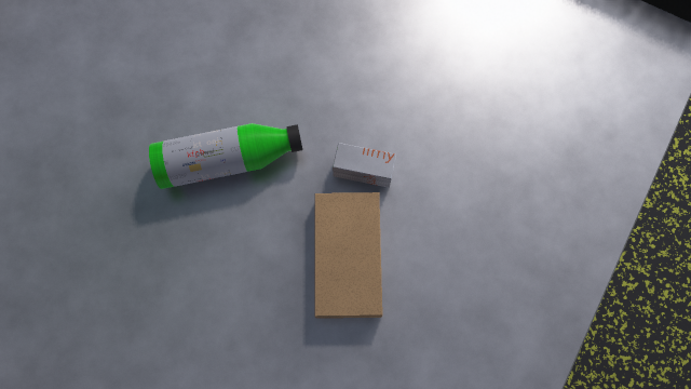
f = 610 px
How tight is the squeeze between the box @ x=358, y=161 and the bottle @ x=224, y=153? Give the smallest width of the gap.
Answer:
0.038 m
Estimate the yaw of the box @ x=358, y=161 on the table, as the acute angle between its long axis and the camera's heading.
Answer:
76 degrees
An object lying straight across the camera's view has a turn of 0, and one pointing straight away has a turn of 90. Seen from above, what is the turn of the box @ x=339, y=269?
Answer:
89 degrees
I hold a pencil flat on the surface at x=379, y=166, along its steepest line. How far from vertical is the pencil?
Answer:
90 degrees
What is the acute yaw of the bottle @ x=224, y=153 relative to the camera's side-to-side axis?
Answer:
12 degrees
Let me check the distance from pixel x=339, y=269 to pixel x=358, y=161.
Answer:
0.121 m
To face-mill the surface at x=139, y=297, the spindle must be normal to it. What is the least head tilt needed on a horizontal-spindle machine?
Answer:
90 degrees
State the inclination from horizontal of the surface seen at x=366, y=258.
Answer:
0 degrees
